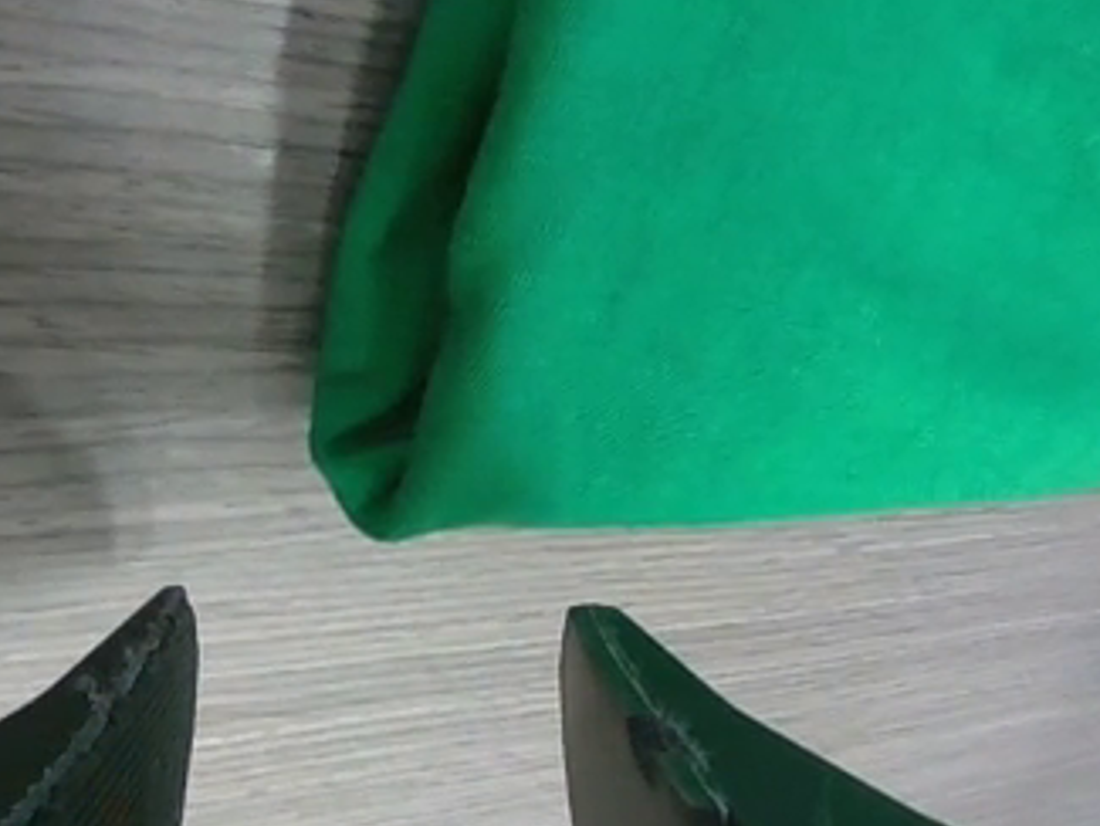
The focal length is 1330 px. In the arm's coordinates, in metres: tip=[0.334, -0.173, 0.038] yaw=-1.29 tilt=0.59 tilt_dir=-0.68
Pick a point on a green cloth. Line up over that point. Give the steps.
Green cloth: at (949, 89)
Going straight down, the gripper lands at: (294, 509)
Gap right in the image ≈ 0.080 m
Gap up in the image ≈ 0.048 m
Image right, in the arm's axes = (cos(yaw), sin(yaw)) = (cos(-1.29), sin(-1.29)) = (0.277, -0.961)
Image up, in the arm's axes = (-sin(yaw), cos(yaw)) = (0.961, 0.277)
Move = gap right × image right + gap up × image up = 0.080 × (0.277, -0.961) + 0.048 × (0.961, 0.277) = (0.068, -0.064) m
Goal = tip + move = (0.334, -0.173) + (0.068, -0.064) = (0.402, -0.237) m
Distance to move = √(0.068² + (-0.064)²) = 0.093 m
Lined up already (within 0.02 m)? 0.093 ≥ 0.02, so no
